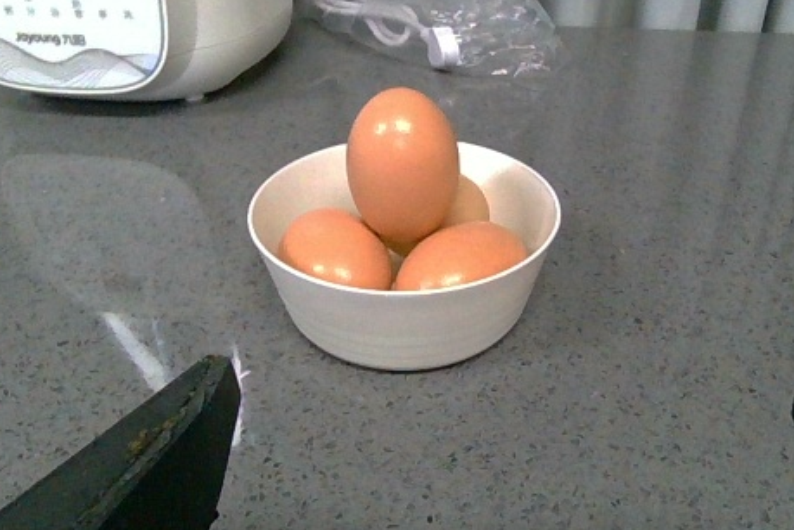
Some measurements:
Along the gripper's pointing direction, the rearmost egg located at [469, 200] lies ahead of the fingertips by 7.0 inches.
